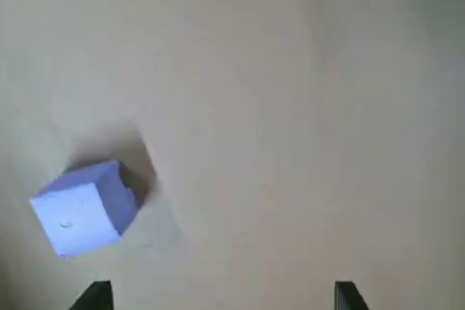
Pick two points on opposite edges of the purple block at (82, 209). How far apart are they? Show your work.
Real span ≈ 7.9 cm
Edges: (43, 228), (129, 189)
Apparent span = √((129 − 43)² + (228 − 189)²) = 94 px
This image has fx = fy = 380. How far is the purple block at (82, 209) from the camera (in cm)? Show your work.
Depth = focal length × real span / apparent span = 380 × 7.9 / 94 = 31.9 cm
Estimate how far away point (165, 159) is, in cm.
36.1
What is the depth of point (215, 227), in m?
0.384
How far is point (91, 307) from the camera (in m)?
0.120
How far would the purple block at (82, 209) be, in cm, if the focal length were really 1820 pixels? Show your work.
Depth = focal length × real span / apparent span = 1820 × 7.9 / 94 = 153.0 cm
